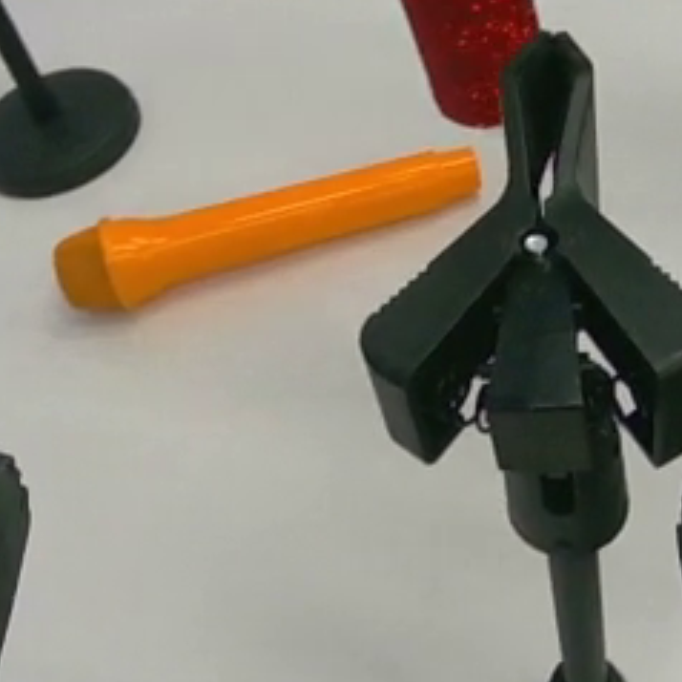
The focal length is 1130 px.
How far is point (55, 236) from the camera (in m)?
0.667
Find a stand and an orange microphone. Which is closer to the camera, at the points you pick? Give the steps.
Stand: at (58, 127), depth ≈ 70.8 cm
Orange microphone: at (121, 262), depth ≈ 58.6 cm
Depths: 58.6 < 70.8
Answer: orange microphone
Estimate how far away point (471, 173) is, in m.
0.606
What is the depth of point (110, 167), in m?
0.696
